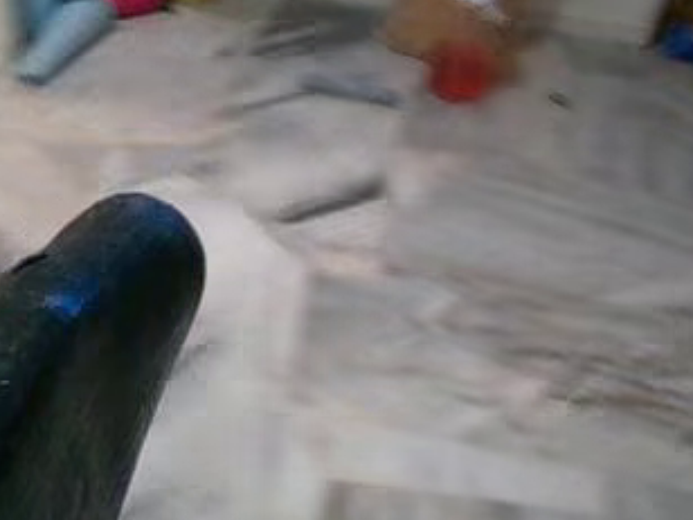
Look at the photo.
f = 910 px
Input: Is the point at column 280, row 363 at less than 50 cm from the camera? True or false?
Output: False
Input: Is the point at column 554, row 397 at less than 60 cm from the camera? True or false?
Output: False
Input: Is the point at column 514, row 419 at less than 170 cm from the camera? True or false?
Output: True
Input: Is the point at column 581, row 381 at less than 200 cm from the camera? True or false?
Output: True
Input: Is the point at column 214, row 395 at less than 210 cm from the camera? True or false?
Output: True
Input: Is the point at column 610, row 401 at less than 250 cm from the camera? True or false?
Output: True
